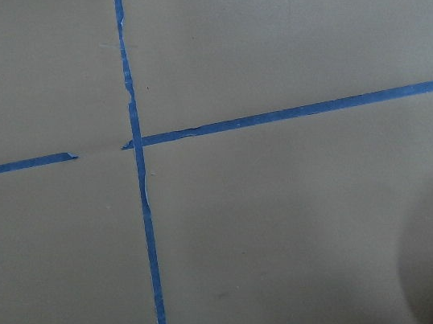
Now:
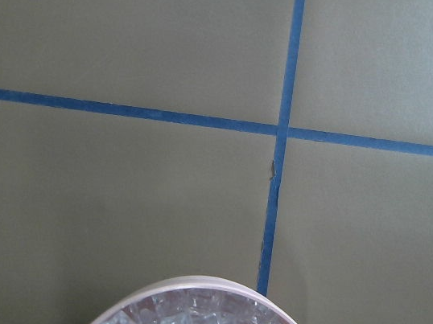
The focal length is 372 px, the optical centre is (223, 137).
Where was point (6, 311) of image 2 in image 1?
[330, 309]
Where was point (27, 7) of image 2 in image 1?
[260, 37]
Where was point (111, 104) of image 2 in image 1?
[363, 94]
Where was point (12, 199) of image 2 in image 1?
[303, 205]
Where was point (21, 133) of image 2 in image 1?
[291, 146]
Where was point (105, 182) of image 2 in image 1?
[383, 167]
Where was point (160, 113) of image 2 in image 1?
[413, 87]
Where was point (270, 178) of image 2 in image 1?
out of view
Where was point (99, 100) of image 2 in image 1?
[350, 94]
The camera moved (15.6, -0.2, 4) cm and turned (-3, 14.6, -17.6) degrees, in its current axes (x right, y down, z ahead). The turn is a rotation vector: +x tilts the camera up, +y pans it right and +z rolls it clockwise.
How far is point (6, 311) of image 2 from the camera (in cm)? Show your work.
In image 1: (330, 309)
Lens distortion: small
Corrected for the turn = (330, 309) rotated by (3, -14.6, 17.6) degrees = (182, 292)
Disparity in x = 182 - 6 = 176 px
Pixels from centre = 182 - 223 = -41 px
Depth = (focal length · move right - pixels from centre · move ahead) / disparity = (372 · 15.6 - (-41) · 4) / 176 = (5803.2 - (-164)) / 176 = 5967.2 / 176 = 33.9 cm
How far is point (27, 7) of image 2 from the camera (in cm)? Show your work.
In image 1: (260, 37)
Lens distortion: small
Corrected for the turn = (260, 37) rotated by (3, -14.6, 17.6) degrees = (198, 18)
Disparity in x = 198 - 27 = 171 px
Pixels from centre = 198 - 223 = -25 px
Depth = (focal length · move right - pixels from centre · move ahead) / disparity = (372 · 15.6 - (-25) · 4) / 171 = (5803.2 - (-100)) / 171 = 5903.2 / 171 = 34.5 cm
